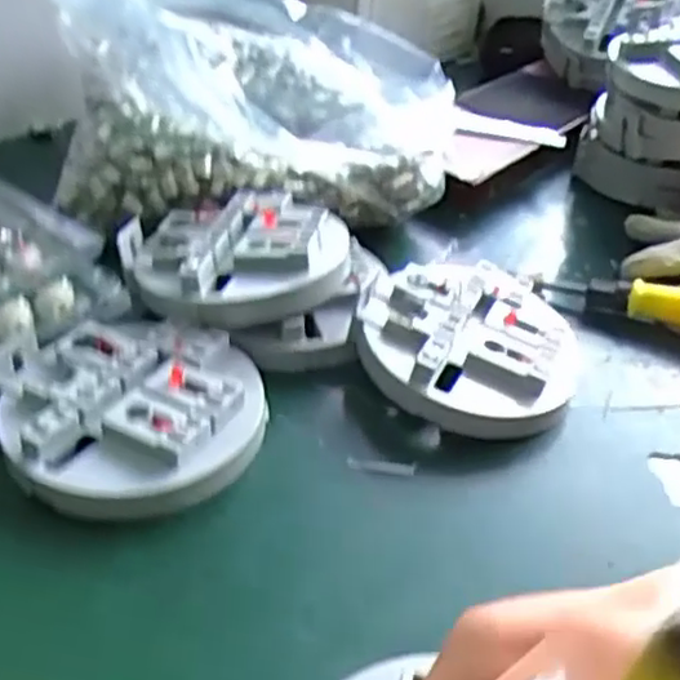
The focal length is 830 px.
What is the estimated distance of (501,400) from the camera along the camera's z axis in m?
0.353

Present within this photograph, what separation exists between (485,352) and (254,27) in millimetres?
293

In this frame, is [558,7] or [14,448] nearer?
[14,448]

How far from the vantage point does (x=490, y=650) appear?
6.91 inches

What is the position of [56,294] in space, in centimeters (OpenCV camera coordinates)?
(-12.9, -2.0, 38.6)

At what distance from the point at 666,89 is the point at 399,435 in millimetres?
272

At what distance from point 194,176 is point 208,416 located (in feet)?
0.551

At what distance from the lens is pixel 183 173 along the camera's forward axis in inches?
17.50

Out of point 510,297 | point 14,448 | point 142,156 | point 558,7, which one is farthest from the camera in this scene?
point 558,7

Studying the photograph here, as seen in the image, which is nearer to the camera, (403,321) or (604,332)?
(403,321)

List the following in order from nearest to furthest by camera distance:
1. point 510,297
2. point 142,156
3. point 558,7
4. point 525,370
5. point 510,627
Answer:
point 510,627 → point 525,370 → point 510,297 → point 142,156 → point 558,7

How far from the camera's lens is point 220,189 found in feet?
1.469

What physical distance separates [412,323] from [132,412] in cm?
12.7

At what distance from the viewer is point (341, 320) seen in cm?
39.6

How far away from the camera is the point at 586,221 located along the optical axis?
1.691 feet

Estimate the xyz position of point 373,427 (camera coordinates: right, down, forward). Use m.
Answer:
(0.015, 0.039, 0.367)

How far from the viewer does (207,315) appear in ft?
1.227

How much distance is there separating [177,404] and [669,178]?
0.357 metres

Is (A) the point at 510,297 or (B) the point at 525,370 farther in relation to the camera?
(A) the point at 510,297

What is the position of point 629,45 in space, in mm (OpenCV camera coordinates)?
(174, -177, 499)

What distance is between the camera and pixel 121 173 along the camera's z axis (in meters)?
0.451

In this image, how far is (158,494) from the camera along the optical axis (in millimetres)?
313

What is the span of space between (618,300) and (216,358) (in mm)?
219
